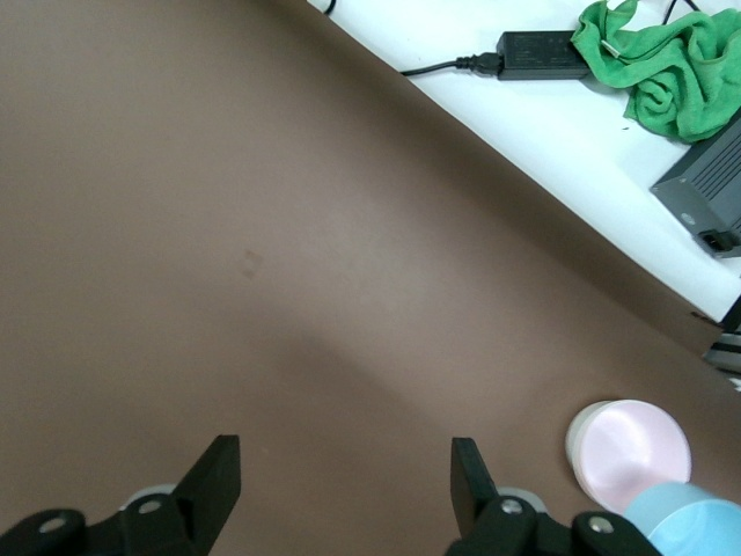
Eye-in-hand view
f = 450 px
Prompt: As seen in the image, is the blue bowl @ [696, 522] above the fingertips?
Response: no

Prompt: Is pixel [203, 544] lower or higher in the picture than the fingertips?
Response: lower

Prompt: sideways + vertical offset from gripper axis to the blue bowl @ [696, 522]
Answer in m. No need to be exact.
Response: 0.31 right, then 0.18 down

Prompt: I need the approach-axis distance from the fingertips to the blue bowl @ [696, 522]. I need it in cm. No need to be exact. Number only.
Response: 24

